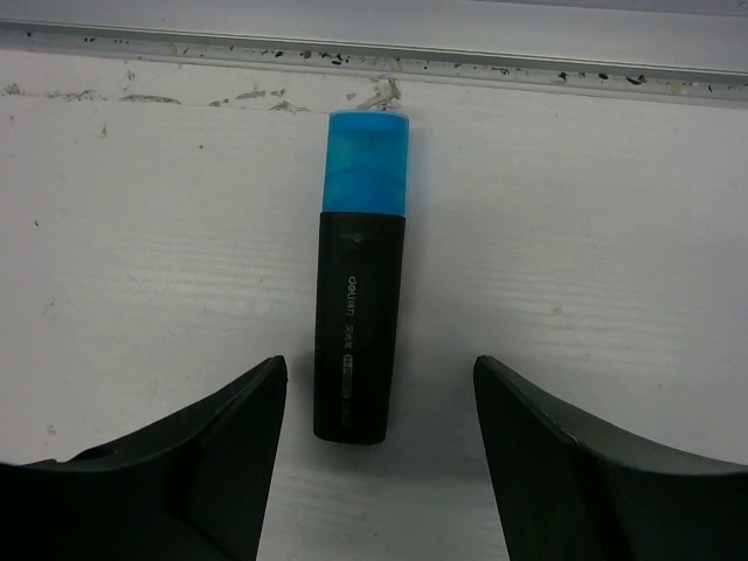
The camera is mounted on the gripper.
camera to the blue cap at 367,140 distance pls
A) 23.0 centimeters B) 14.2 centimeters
B)
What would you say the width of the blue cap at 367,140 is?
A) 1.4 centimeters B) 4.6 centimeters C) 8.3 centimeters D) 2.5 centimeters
D)
